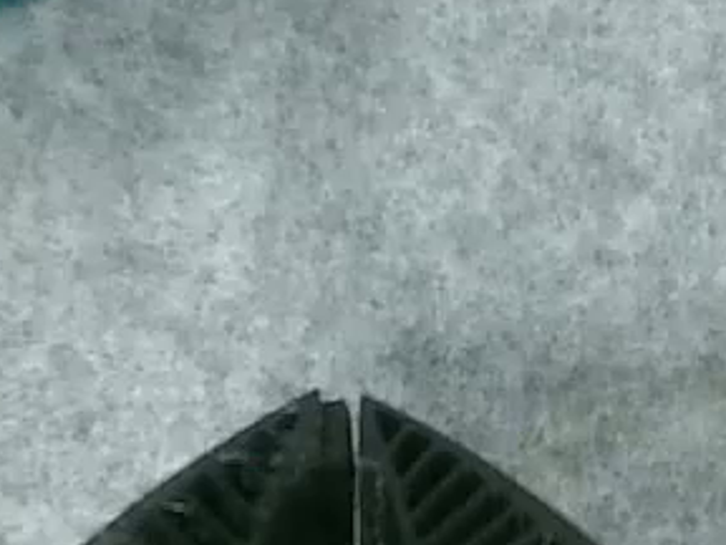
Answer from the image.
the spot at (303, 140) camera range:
5.5 inches.
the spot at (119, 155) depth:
5.5 inches.
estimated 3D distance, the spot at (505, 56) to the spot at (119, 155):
1.9 inches.
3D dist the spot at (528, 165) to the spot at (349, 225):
0.9 inches.
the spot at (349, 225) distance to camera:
5.5 inches.
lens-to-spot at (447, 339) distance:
5.4 inches.
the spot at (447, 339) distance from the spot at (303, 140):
1.2 inches.
